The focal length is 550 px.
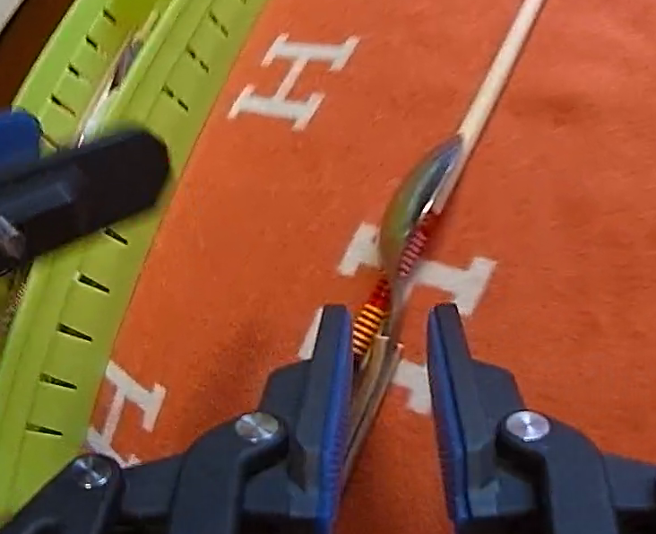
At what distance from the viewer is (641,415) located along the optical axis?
0.111 m

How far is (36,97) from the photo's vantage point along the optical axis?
258 millimetres

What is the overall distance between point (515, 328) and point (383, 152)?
0.074m

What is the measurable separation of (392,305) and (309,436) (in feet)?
0.240

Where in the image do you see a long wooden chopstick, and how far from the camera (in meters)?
(521, 27), 0.162 meters

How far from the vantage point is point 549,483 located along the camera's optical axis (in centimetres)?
6.7

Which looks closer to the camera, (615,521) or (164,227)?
(615,521)

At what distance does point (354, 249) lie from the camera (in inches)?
6.61

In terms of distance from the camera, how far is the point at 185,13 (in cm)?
20.3

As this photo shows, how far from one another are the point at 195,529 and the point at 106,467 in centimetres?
2.1

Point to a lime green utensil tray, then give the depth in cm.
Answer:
[171, 61], 20.5 cm

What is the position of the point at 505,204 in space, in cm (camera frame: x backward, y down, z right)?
(-14.7, -1.7, 5.0)

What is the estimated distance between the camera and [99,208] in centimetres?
9.9

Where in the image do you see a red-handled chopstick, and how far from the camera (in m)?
(373,309), 0.153 m

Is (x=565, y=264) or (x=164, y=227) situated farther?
(x=164, y=227)

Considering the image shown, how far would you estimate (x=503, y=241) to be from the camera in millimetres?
144

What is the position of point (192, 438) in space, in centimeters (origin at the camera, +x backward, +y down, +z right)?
(-17.4, 5.8, -4.6)

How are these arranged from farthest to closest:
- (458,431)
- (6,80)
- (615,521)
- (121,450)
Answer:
(6,80) > (121,450) > (458,431) > (615,521)

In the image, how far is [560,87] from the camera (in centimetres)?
15.0

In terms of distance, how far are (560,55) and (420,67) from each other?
0.050 meters

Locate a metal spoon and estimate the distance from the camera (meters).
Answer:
(421,188), 0.155 meters
